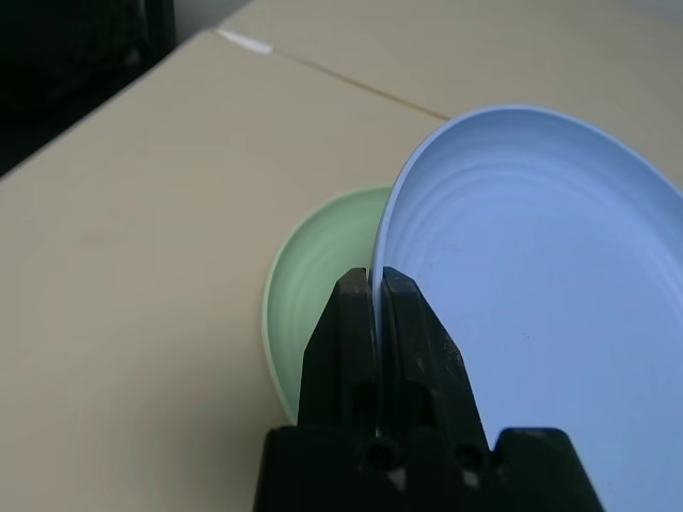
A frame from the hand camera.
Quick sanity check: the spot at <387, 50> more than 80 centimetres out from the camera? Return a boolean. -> false
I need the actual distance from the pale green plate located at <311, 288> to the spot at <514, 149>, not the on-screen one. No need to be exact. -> about 12 centimetres
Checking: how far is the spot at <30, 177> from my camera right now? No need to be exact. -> about 24 centimetres
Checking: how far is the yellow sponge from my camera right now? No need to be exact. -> no yellow sponge in view
